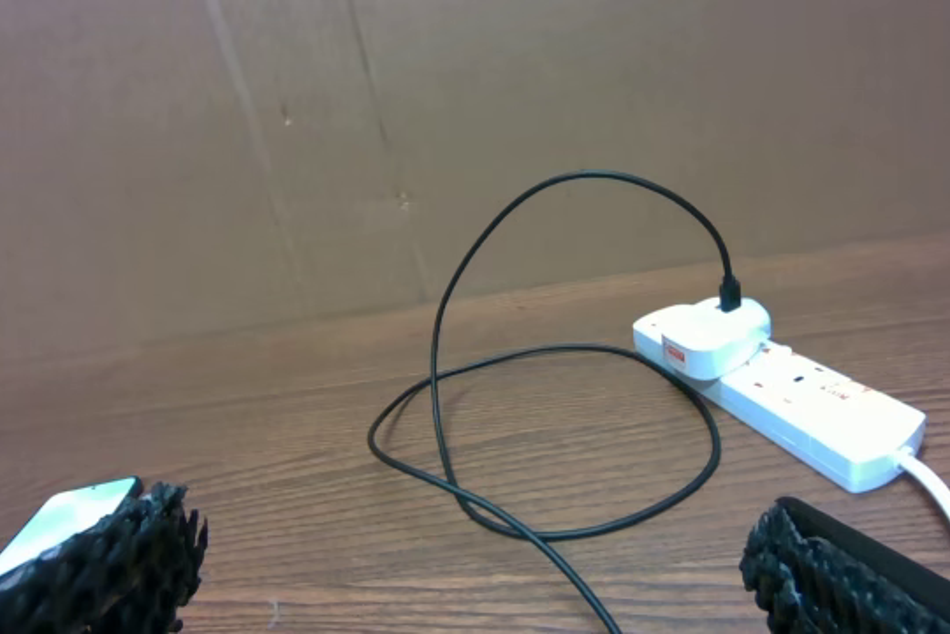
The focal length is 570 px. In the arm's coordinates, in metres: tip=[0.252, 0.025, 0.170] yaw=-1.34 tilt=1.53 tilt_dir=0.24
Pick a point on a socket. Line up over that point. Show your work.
Socket: at (803, 397)
Where the gripper would land: below the image
Offset right in the image ≈ 0.163 m
Offset up in the image ≈ 0.220 m
Image right, in the arm's axes = (cos(yaw), sin(yaw)) = (cos(-1.34), sin(-1.34)) = (0.229, -0.973)
Image up, in the arm's axes = (-sin(yaw), cos(yaw)) = (0.973, 0.229)
Move = offset right × image right + offset up × image up = 0.163 × (0.229, -0.973) + 0.220 × (0.973, 0.229) = (0.251, -0.108) m
Goal = tip + move = (0.252, 0.025) + (0.251, -0.108) = (0.503, -0.083) m
Distance to move = √(0.251² + (-0.108)²) = 0.273 m
Lined up to begin with (within 0.02 m)? 0.273 ≥ 0.02, so no
